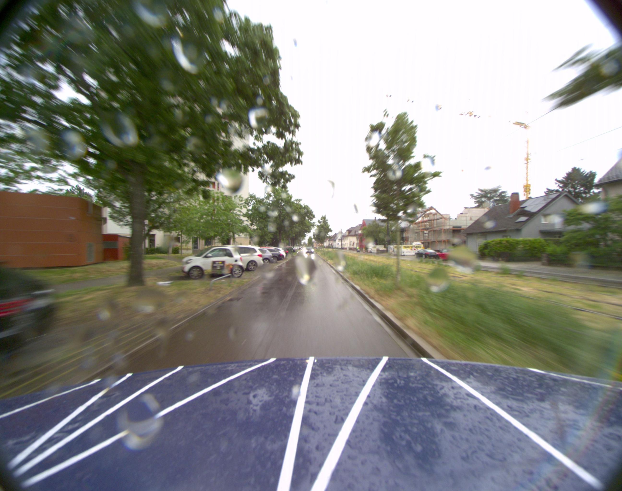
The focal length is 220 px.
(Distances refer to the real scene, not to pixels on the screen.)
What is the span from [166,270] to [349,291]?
37.3ft

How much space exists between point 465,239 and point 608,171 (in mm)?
21235

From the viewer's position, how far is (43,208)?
10.1m

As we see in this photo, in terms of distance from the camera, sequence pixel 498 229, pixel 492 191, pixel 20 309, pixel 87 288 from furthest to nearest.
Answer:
pixel 492 191
pixel 498 229
pixel 87 288
pixel 20 309

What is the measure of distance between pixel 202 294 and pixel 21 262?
388 inches

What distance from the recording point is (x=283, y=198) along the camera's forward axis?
28850mm

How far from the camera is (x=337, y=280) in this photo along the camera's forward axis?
35.8 feet

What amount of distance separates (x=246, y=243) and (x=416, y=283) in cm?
4178

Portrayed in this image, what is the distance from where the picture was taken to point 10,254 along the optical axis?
9577mm

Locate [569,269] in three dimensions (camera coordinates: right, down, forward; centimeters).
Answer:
(1909, 161, 1622)

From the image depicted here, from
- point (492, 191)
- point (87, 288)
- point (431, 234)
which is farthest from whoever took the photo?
point (492, 191)

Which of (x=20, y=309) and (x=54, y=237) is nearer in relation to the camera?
(x=20, y=309)

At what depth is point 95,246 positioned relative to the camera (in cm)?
1257

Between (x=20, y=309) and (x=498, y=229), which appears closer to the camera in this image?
(x=20, y=309)

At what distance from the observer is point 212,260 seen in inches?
400

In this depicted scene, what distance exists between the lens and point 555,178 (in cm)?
5736

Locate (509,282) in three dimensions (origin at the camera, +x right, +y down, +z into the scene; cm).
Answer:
(938, 163, 1036)

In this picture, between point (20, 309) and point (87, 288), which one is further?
point (87, 288)

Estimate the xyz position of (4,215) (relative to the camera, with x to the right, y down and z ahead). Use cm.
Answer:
(-1339, -143, 950)

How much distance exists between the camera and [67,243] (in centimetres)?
1045

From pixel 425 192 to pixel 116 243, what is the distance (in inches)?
1049

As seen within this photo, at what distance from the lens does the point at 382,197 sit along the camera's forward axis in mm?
7106

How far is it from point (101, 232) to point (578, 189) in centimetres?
8673
